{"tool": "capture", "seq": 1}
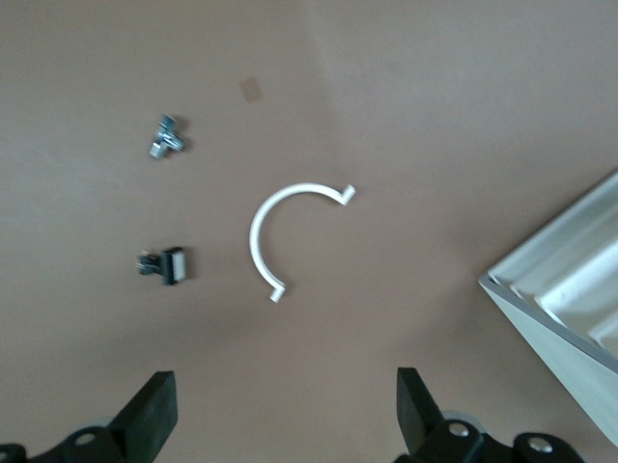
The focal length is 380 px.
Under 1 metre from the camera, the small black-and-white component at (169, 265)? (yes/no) Yes.
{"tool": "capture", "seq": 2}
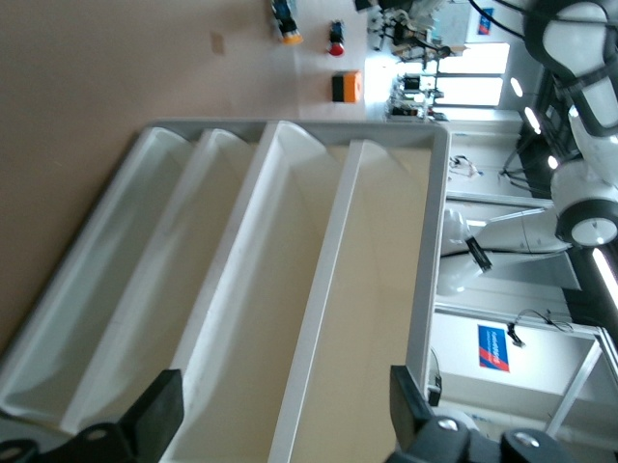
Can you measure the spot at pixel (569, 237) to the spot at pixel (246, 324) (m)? 0.657
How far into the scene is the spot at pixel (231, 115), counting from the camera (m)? 0.525
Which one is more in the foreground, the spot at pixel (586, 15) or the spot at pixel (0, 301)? spot at pixel (0, 301)
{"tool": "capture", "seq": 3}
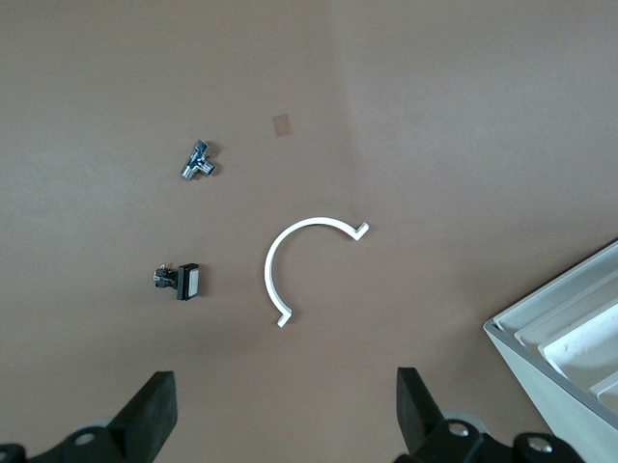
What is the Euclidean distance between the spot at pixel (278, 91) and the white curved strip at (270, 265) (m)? 0.255
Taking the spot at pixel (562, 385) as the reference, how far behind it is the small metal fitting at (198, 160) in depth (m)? 0.153
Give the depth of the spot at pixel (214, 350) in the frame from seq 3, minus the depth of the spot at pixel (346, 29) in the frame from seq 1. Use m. 0.083
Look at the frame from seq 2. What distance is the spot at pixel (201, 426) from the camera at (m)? 0.231
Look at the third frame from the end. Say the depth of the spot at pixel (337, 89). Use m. 0.509
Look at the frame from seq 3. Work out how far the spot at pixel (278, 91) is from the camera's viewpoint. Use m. 0.540
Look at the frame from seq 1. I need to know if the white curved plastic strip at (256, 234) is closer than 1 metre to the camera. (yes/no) Yes.
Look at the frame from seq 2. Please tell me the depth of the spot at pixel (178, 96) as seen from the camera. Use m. 0.414
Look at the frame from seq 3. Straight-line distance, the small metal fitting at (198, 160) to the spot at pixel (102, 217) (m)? 0.175
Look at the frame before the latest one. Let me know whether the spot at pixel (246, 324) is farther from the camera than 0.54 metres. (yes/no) No.
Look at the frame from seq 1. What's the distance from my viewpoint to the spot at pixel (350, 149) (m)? 0.524
